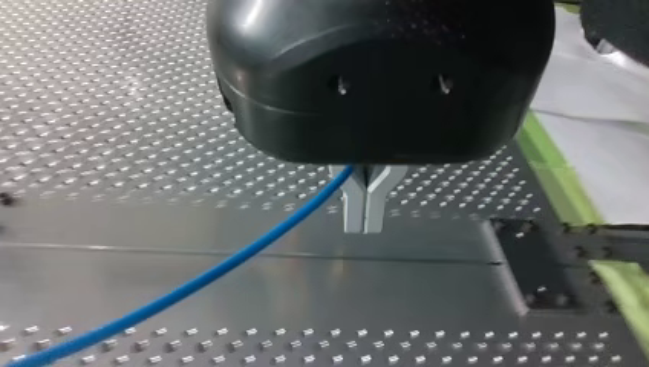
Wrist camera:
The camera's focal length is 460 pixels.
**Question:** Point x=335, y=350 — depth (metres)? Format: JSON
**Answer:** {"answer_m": 0.33}

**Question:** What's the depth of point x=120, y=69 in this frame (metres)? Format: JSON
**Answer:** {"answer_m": 0.53}

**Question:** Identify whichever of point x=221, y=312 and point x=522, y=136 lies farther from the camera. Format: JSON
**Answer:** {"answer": "point x=522, y=136"}

